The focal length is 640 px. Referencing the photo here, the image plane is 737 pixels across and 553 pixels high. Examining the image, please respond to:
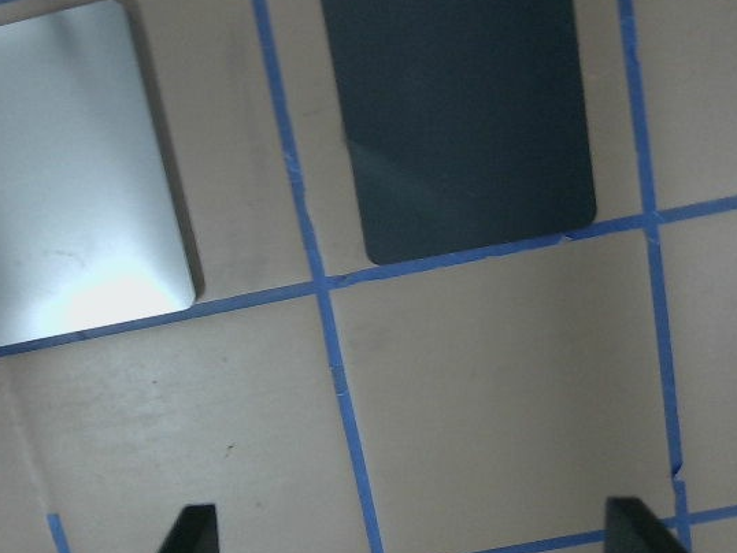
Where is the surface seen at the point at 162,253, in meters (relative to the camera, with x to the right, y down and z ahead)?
(-0.147, -0.016, 0.453)

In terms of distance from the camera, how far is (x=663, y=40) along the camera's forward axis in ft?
1.412

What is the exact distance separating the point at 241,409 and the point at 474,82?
11.47 inches

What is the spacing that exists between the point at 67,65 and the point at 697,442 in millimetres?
532

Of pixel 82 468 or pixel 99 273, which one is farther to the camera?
pixel 82 468

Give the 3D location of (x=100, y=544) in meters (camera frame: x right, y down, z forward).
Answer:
(-0.215, 0.215, 0.505)

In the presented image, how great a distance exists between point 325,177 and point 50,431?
0.290 m

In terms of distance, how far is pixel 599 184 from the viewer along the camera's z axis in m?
0.449

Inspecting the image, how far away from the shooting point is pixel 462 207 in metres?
0.451

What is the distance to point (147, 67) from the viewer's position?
435 millimetres

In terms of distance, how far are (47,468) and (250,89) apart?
1.087 feet

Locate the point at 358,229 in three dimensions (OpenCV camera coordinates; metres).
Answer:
(-0.007, -0.034, 0.455)

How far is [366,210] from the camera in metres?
0.452

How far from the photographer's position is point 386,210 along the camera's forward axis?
452 millimetres

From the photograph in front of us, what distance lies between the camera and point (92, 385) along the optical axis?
0.479m

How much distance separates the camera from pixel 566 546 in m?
0.504

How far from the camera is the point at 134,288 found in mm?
459

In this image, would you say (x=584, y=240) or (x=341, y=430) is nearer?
(x=584, y=240)

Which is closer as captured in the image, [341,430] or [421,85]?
[421,85]

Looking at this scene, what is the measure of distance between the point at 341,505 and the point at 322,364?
0.117m

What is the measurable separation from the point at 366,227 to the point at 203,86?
14.8 centimetres
